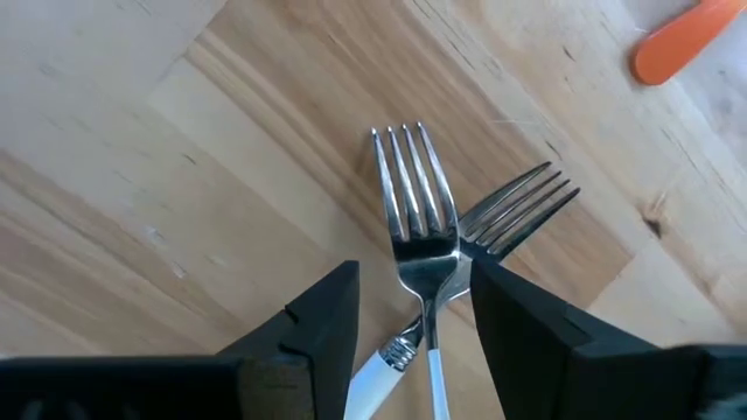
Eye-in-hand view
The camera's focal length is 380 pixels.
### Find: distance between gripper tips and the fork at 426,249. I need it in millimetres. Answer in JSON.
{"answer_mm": 18}

